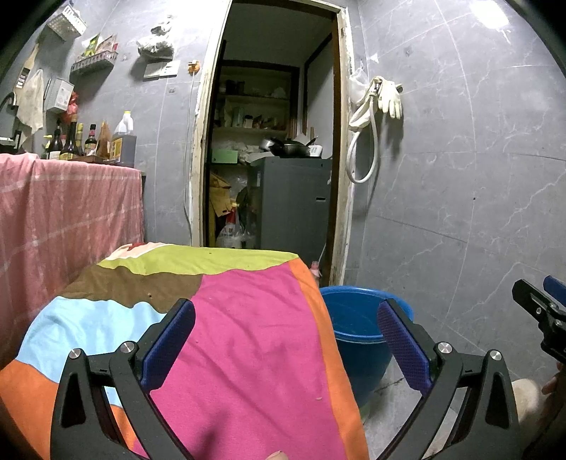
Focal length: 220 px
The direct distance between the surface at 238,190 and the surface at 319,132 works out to 89 centimeters.
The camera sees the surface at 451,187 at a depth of 56 centimeters.
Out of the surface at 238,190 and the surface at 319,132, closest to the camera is the surface at 319,132.
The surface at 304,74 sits 183 centimeters from the camera.
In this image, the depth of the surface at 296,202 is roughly 137 centimeters.
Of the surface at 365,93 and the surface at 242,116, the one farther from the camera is the surface at 242,116.
